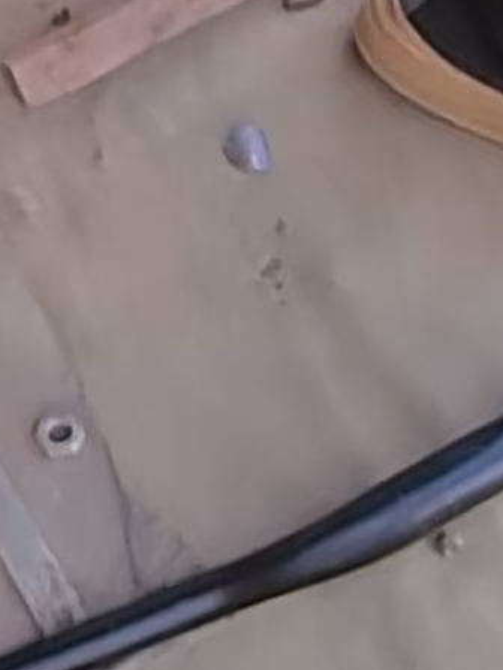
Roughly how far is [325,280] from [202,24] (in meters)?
0.173

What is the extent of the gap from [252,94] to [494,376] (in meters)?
0.211

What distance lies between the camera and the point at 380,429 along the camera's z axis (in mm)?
575

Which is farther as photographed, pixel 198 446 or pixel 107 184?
pixel 107 184

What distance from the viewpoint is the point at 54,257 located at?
61.4 centimetres

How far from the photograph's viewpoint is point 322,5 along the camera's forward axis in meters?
0.679

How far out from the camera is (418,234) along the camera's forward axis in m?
0.623

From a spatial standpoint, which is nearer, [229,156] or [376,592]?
[376,592]

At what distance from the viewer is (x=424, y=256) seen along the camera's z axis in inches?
24.35

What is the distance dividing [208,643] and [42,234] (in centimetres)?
23.4

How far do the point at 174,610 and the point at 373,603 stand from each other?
0.095m

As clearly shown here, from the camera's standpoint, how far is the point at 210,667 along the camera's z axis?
52.6cm

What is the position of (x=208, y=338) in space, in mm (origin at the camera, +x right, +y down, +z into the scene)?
(-22, 2, 598)

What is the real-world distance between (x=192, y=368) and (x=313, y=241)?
96 millimetres

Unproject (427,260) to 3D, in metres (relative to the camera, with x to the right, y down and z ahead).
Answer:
(0.093, -0.039, 0.617)

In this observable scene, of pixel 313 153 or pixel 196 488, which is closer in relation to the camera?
pixel 196 488

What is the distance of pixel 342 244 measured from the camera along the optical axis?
0.620m

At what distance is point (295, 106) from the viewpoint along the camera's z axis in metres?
0.656

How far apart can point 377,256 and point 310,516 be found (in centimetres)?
15.0

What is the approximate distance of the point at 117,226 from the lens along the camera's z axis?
626 millimetres

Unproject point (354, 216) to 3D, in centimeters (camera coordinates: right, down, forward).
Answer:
(5.5, -6.4, 62.7)
